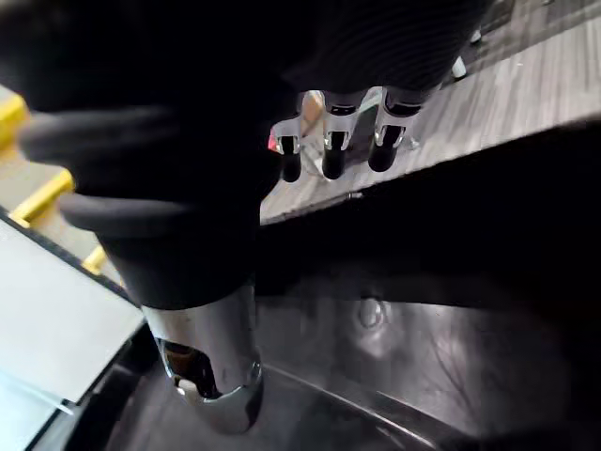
Taking 40 mm as the threshold, is the spot at pixel column 463, row 431 beyond it from the camera? Answer yes or no.
Answer:
yes
What depth does the camera see the spot at pixel column 118, row 154 at? [millimeters]
Answer:
46 mm
Please estimate how far the spot at pixel column 118, row 154 lies from the spot at pixel column 456, row 344. [millimeters]
Answer:
122 mm
Which is the far one, the spot at pixel column 69, row 82 or the spot at pixel column 179, row 332?
Answer:
the spot at pixel column 179, row 332
